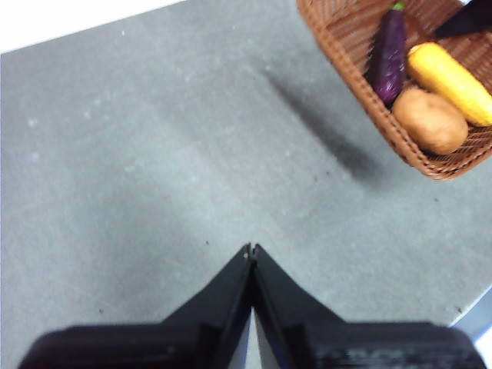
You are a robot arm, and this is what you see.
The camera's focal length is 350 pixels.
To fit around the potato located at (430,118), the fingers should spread 0.055 metres.
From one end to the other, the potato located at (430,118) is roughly 0.081 metres.
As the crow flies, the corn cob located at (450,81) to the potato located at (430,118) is 0.051 metres.
